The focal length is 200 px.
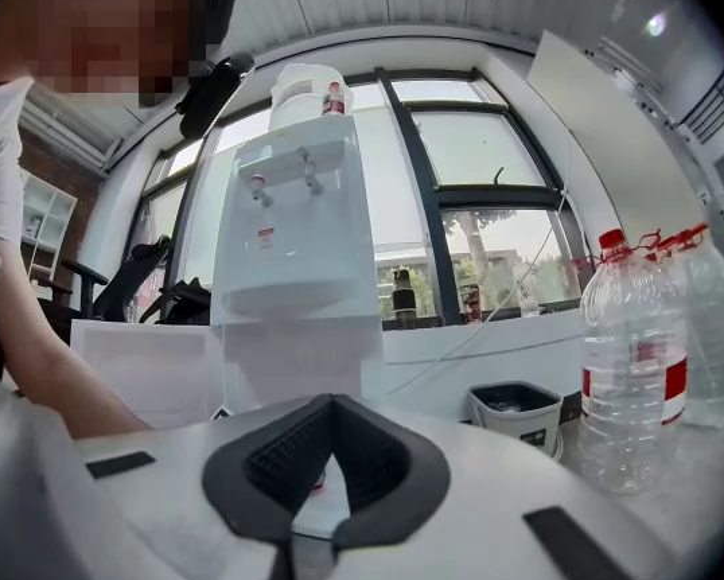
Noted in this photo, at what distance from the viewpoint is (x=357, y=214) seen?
31.2 cm

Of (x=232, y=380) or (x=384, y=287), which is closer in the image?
(x=232, y=380)

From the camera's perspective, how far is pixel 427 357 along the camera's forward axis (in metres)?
0.562

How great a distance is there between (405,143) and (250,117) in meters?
1.563

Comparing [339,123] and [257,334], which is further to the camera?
[339,123]

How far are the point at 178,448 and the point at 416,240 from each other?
1033 millimetres

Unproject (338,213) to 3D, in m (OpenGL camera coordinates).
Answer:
(-0.040, 0.135, -0.343)

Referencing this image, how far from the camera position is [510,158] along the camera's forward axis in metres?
1.027

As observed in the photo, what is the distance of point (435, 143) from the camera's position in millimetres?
1074

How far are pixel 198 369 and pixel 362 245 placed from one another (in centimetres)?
36.1

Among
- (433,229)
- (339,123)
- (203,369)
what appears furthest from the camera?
(433,229)

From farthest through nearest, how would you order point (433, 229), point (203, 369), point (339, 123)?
1. point (433, 229)
2. point (339, 123)
3. point (203, 369)

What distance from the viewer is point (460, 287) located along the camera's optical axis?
2.688ft

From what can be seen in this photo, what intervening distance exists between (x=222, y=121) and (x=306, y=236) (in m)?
2.352

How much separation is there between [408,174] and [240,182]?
0.963 meters

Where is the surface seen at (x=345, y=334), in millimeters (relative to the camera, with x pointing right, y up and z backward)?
(-26, -69, -312)

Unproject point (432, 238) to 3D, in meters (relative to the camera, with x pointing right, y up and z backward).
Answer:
(0.328, 0.234, -0.914)

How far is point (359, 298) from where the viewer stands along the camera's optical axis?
28.1cm

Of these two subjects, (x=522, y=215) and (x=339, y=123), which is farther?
(x=522, y=215)

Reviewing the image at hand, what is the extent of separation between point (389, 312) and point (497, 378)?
47.6cm

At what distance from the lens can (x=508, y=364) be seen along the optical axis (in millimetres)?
535

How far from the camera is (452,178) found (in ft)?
3.346

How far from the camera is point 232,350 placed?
318 millimetres
